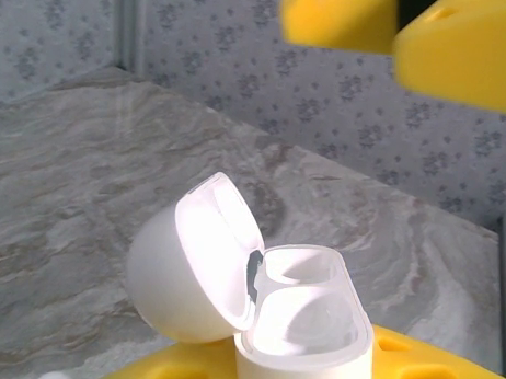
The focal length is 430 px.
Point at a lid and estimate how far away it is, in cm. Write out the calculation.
Position in the image: (190, 254)
Edges: (164, 210), (236, 331)
Span in the image = sqrt((236 - 164)^2 + (331 - 210)^2) = 141 px
Physical span: about 2.0 cm
Depth = focal length * physical span / span in the image = 430 * 2.0 / 141 = 6.1 cm
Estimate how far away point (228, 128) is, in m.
0.690
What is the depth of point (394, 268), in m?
0.530
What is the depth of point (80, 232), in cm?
45.0
